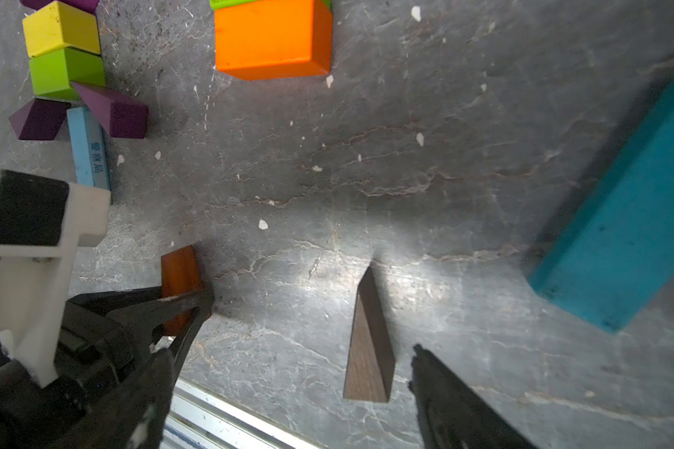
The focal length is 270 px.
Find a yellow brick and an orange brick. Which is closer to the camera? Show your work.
Yellow brick: at (60, 27), depth: about 21.5 cm
Orange brick: at (275, 32), depth: about 13.7 cm
Comparison: 13.7 < 21.5
Answer: orange brick
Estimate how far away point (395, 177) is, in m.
0.151
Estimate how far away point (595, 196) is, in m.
0.112
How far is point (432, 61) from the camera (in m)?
0.135
